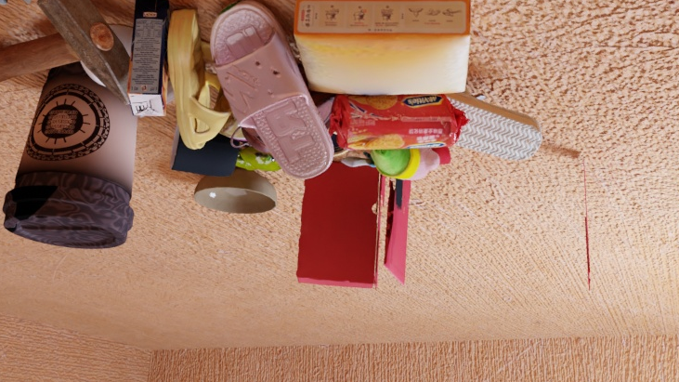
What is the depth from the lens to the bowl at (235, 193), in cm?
154.9
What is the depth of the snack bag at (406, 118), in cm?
108.4
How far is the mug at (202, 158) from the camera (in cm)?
134.1
